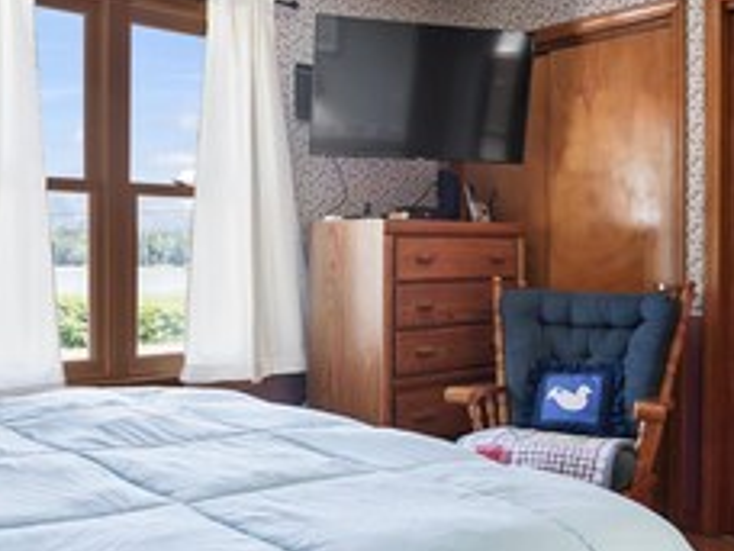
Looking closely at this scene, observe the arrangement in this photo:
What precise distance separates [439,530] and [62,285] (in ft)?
8.74

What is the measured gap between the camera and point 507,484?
149 cm

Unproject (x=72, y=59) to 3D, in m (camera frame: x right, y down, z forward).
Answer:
(-1.11, -0.81, 3.56)

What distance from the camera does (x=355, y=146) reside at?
3.90m

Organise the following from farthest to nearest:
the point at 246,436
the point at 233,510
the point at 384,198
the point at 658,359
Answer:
1. the point at 384,198
2. the point at 658,359
3. the point at 246,436
4. the point at 233,510

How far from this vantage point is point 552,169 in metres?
4.30

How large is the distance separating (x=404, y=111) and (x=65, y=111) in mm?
1345

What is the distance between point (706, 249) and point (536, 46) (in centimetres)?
126

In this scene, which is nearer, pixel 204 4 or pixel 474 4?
pixel 204 4

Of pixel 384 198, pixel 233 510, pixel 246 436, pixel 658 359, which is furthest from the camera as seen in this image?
pixel 384 198

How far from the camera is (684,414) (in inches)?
150

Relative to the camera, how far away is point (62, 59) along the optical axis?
11.6ft

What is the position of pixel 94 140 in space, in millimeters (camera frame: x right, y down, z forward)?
(-1034, -517, 3604)

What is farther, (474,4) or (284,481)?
(474,4)

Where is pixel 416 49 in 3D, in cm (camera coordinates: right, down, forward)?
(20, -94, 395)

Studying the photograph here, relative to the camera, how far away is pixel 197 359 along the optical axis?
12.3ft

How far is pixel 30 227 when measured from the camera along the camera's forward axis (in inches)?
129

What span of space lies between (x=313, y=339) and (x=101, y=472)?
258 cm

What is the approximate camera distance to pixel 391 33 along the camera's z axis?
3.91 m

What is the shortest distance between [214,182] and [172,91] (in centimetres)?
41

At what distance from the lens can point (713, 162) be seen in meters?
3.67

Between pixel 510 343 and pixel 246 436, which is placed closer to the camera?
pixel 246 436

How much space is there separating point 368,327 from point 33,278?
1.27 metres
